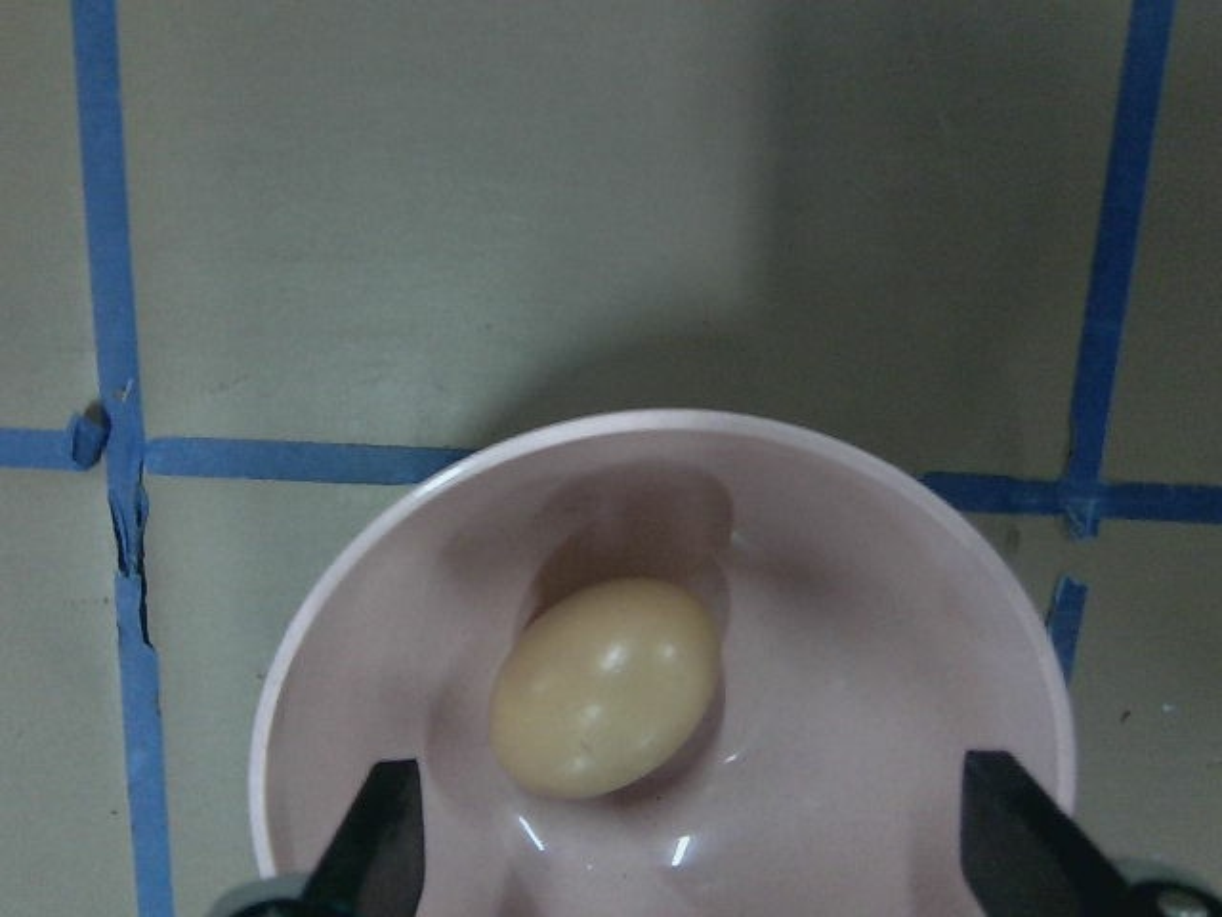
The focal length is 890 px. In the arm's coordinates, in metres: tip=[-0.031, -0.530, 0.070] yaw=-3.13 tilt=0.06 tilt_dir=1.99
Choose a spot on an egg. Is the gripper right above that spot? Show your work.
Egg: pixel (604, 686)
Where the gripper would land: (671, 704)
Offset right in the picture ≈ -0.014 m
Offset up in the picture ≈ 0.004 m
Picture right, in the arm's axes = (cos(yaw), sin(yaw)) = (cos(-3.13), sin(-3.13)) = (-1.000, -0.012)
Picture up, in the arm's axes = (-sin(yaw), cos(yaw)) = (0.012, -1.000)
Move = offset right × picture right + offset up × picture up = -0.014 × (-1.000, -0.012) + 0.004 × (0.012, -1.000) = (0.014, -0.004) m
Target = tip + move = (-0.031, -0.530) + (0.014, -0.004) = (-0.017, -0.534) m
Distance to move = √(0.014² + (-0.004)²) = 0.015 m
Lined up (within 0.02 m)? 0.015 < 0.02, so yes
